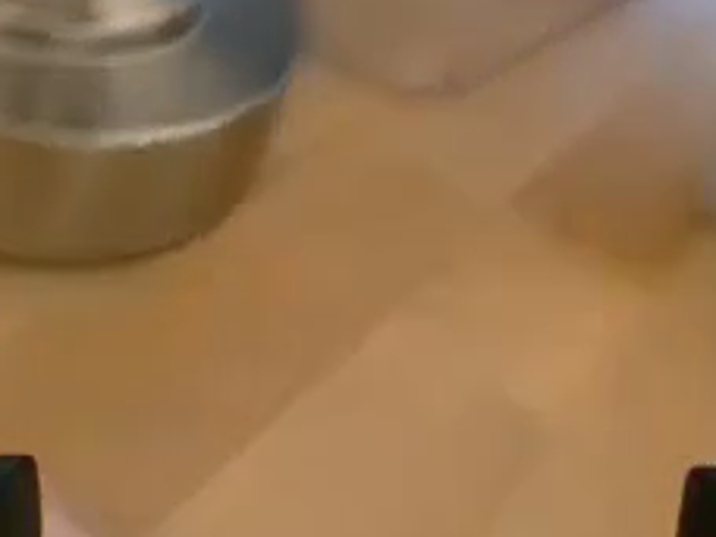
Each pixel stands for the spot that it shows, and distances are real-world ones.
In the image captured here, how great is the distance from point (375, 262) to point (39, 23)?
9.9 centimetres

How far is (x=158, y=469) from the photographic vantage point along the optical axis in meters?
0.195

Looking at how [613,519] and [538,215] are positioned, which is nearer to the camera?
[613,519]

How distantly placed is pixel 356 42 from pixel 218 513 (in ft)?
0.560

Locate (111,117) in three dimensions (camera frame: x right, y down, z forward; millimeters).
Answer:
(-50, -30, 203)

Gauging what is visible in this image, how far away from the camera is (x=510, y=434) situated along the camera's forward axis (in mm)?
235

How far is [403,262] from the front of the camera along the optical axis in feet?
0.857

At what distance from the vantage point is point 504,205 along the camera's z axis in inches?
11.48

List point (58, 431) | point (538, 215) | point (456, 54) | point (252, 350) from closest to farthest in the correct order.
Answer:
point (58, 431), point (252, 350), point (538, 215), point (456, 54)

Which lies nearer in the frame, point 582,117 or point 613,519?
point 613,519

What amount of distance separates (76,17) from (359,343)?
0.095m

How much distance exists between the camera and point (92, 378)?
0.203 meters

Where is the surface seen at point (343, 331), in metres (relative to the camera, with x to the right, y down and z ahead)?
(-0.004, 0.015, 0.237)

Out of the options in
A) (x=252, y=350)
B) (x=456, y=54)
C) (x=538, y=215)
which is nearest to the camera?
(x=252, y=350)

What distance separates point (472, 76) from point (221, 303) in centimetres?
13.7

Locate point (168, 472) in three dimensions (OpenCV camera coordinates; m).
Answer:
(-0.037, 0.040, 0.195)

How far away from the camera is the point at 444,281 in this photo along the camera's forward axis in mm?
261

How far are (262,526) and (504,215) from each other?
129mm

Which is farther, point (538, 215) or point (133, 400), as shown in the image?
point (538, 215)

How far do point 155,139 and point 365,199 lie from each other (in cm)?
7.9

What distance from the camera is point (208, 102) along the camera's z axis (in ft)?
0.713

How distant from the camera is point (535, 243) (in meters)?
0.286

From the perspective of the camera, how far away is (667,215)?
31.9cm
